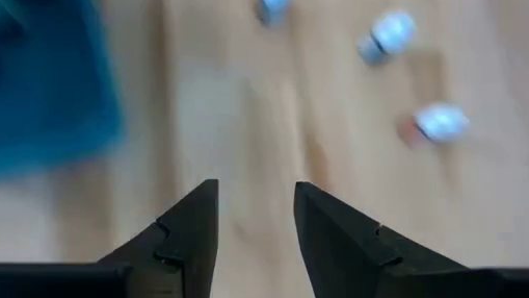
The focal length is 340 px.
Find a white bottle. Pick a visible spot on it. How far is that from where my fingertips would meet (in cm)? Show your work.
Where the fingertips would meet: at (263, 198), depth ~ 11.0 cm
White bottle: at (386, 43), depth ~ 23.4 cm
Forward = object depth - fingertip depth = 23.4 - 11.0 = 12.4 cm
Right of the fingertips ~ 9.7 cm
Down from the fingertips ~ -8.6 cm
Straight-line distance = sqrt(forward**2 + right**2 + down**2) = sqrt(12.4**2 + 9.7**2 + (-8.6)**2) = 17.9 cm
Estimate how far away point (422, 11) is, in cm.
27.7
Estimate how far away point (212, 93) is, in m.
0.244
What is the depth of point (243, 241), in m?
0.223
